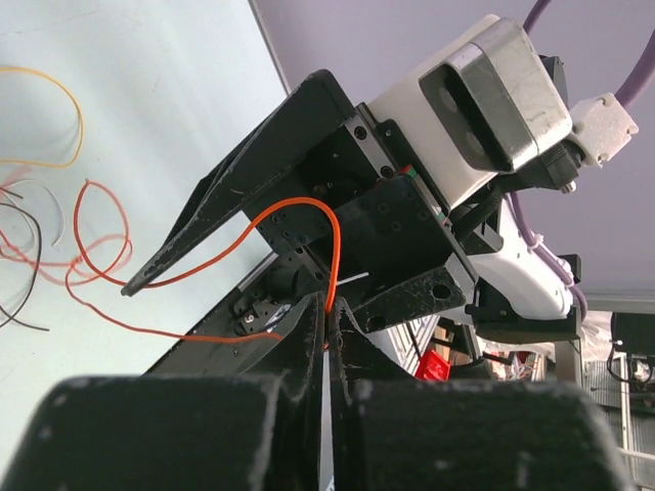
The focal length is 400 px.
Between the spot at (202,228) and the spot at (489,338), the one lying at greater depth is the spot at (489,338).
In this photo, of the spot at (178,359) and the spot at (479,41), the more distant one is the spot at (178,359).
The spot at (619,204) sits 655 millimetres from the camera.
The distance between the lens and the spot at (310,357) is 84 millimetres.
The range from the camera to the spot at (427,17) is 638 millimetres.
